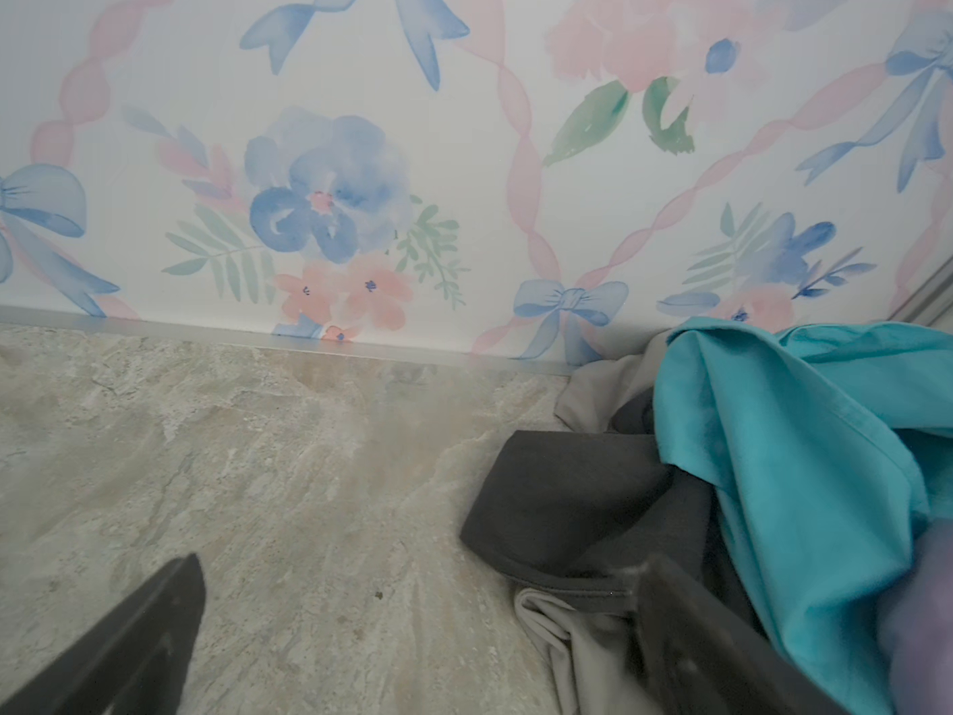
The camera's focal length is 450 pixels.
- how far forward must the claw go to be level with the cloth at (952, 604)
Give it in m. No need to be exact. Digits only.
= 0.08
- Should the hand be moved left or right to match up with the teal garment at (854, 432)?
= right
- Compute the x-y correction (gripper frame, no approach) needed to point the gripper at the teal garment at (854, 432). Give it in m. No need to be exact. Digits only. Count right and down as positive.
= [0.26, 0.09]
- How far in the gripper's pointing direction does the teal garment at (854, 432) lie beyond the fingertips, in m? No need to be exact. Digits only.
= 0.15
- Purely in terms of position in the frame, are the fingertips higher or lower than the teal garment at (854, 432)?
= lower
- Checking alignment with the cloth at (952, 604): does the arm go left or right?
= right
